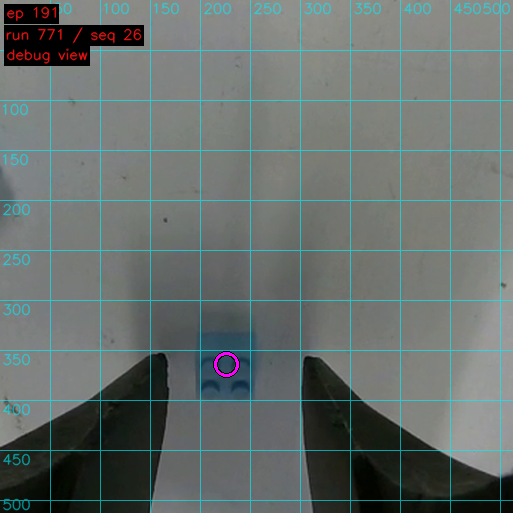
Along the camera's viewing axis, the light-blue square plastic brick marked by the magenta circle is 15cm out.
